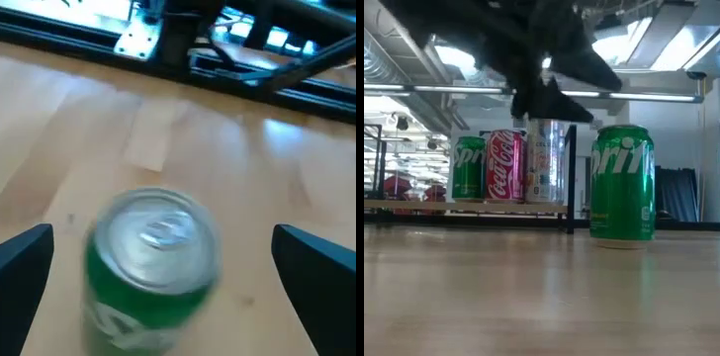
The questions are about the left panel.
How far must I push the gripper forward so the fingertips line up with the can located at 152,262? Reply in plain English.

Looking down the gripper's axis, the fingertips are behind the can located at 152,262 by 2.2 cm.

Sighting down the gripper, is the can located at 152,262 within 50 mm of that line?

yes

